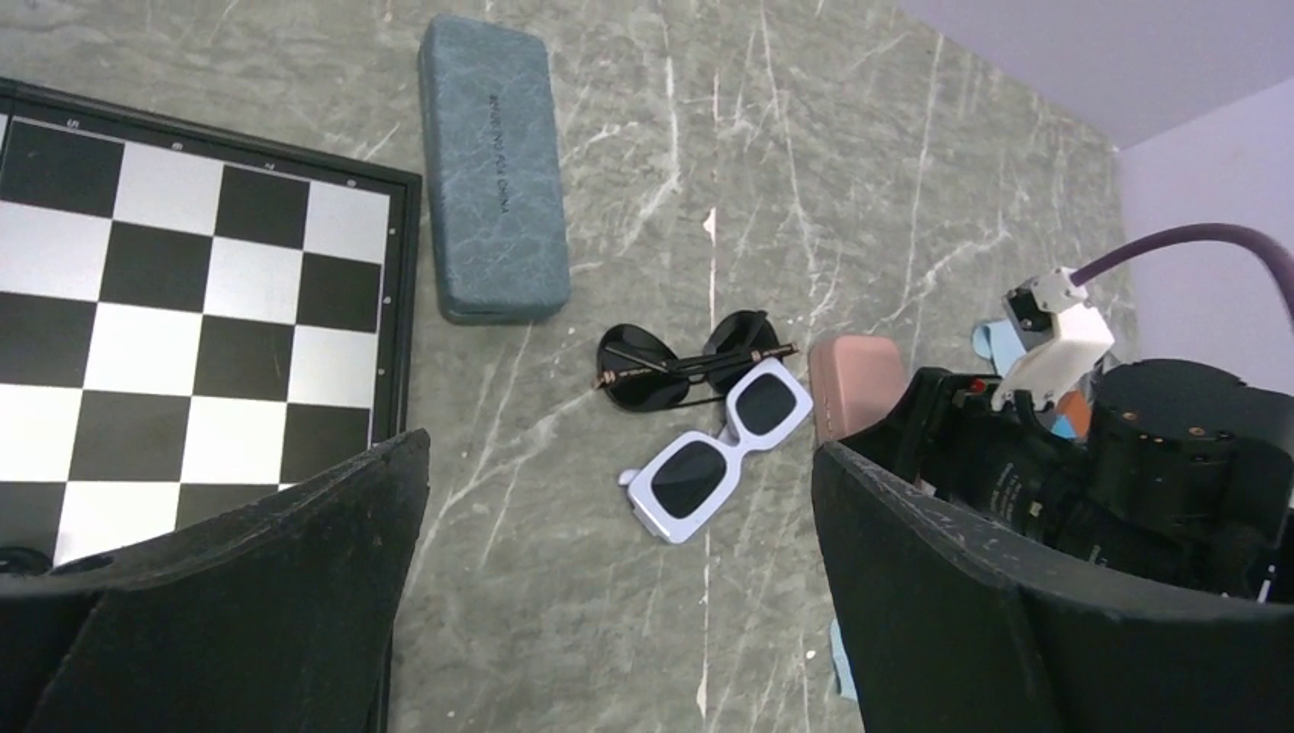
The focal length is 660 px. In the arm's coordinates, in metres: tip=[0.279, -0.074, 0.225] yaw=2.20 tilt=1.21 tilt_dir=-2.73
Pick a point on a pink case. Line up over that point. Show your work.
Pink case: pixel (856, 384)
Going straight down, the gripper lands at: (414, 500)
Gap right in the picture ≈ 0.283 m
Gap up in the picture ≈ 0.092 m
Picture right, in the arm's axes = (cos(yaw), sin(yaw)) = (cos(2.20), sin(2.20)) = (-0.589, 0.808)
Picture up, in the arm's axes = (-sin(yaw), cos(yaw)) = (-0.808, -0.589)
Move = gap right * picture right + gap up * picture up = 0.283 * (-0.589, 0.808) + 0.092 * (-0.808, -0.589) = (-0.241, 0.174) m
Goal = tip + move = (0.279, -0.074) + (-0.241, 0.174) = (0.038, 0.100) m
Distance to move = sqrt((-0.241)^2 + 0.174^2) = 0.297 m
Lined up to begin with (within 0.02 m)? 0.297 >= 0.02, so no
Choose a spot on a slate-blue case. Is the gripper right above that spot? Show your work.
Slate-blue case: pixel (490, 165)
Going straight down, the gripper lands at: (414, 500)
Gap right in the picture ≈ 0.012 m
Gap up in the picture ≈ 0.171 m
Picture right, in the arm's axes = (cos(yaw), sin(yaw)) = (cos(2.20), sin(2.20)) = (-0.589, 0.808)
Picture up, in the arm's axes = (-sin(yaw), cos(yaw)) = (-0.808, -0.589)
Move = gap right * picture right + gap up * picture up = 0.012 * (-0.589, 0.808) + 0.171 * (-0.808, -0.589) = (-0.145, -0.091) m
Goal = tip + move = (0.279, -0.074) + (-0.145, -0.091) = (0.134, -0.165) m
Distance to move = sqrt((-0.145)^2 + (-0.091)^2) = 0.171 m
Lined up (within 0.02 m)? 0.171 >= 0.02, so no
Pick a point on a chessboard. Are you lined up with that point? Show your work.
Chessboard: pixel (183, 290)
Going straight down, the gripper lands at: (414, 500)
Gap right in the picture ≈ -0.109 m
Gap up in the picture ≈ 0.081 m
Picture right, in the arm's axes = (cos(yaw), sin(yaw)) = (cos(2.20), sin(2.20)) = (-0.589, 0.808)
Picture up, in the arm's axes = (-sin(yaw), cos(yaw)) = (-0.808, -0.589)
Move = gap right * picture right + gap up * picture up = -0.109 * (-0.589, 0.808) + 0.081 * (-0.808, -0.589) = (-0.001, -0.136) m
Goal = tip + move = (0.279, -0.074) + (-0.001, -0.136) = (0.278, -0.210) m
Distance to move = sqrt((-0.001)^2 + (-0.136)^2) = 0.136 m
Lined up (within 0.02 m)? 0.136 >= 0.02, so no
